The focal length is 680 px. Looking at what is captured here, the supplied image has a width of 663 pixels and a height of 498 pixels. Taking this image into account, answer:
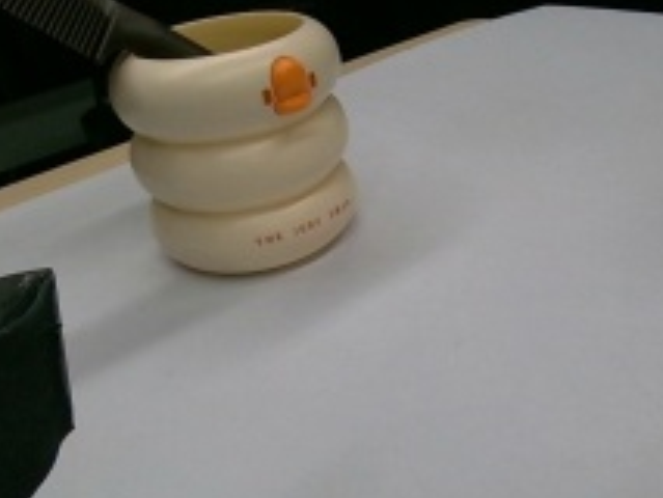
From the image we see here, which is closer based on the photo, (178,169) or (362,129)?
(178,169)

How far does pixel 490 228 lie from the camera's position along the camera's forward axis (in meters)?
0.329

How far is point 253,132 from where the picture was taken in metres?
0.281

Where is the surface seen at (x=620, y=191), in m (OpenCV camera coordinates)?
(0.149, -0.029, 0.346)

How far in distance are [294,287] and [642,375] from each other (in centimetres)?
14.8

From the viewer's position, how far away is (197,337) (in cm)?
28.0

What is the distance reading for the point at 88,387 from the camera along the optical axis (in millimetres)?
260

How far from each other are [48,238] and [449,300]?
231mm

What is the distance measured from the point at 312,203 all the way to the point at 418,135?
0.160m

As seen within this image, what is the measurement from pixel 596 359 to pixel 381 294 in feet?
0.304

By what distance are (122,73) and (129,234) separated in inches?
4.33

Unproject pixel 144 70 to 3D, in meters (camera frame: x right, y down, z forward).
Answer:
(-0.075, -0.071, 0.277)

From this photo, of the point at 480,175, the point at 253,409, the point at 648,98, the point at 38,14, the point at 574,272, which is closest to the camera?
the point at 253,409

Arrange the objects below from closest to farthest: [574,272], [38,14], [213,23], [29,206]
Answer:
[38,14] → [574,272] → [213,23] → [29,206]

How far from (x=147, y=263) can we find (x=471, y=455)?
0.649 ft

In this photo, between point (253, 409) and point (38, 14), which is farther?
point (38, 14)

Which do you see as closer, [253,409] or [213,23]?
[253,409]

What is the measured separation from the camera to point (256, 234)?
0.300m

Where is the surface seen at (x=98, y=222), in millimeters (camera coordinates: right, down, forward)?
(-132, -14, 388)

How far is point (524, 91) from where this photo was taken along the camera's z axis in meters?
0.496

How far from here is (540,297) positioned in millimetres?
275

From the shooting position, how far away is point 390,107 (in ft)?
1.634

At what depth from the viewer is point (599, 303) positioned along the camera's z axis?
266mm
